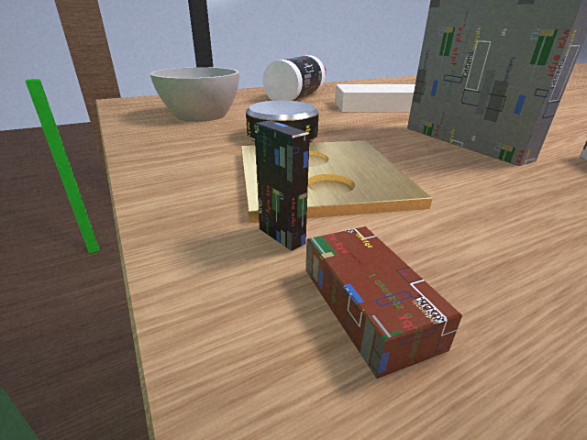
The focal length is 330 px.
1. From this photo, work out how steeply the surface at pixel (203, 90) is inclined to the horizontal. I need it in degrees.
76
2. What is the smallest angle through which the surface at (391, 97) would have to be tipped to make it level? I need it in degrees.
89
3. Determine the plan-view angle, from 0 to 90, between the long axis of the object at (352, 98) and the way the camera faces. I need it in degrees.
87
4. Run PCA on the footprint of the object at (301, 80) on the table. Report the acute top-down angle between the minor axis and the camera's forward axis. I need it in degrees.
64
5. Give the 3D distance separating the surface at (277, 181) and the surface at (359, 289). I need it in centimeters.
7.9
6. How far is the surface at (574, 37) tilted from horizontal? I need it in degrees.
90
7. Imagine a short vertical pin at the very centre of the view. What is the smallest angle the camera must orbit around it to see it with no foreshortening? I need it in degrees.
31
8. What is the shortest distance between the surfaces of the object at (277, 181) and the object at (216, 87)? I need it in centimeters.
27.0
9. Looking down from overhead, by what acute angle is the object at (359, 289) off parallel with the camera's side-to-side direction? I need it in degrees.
69
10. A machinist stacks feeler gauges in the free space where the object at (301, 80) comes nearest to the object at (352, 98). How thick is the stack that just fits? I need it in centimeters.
4.4
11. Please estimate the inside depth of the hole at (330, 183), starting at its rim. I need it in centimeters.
0.6
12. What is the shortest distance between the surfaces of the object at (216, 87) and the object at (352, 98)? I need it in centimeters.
15.6
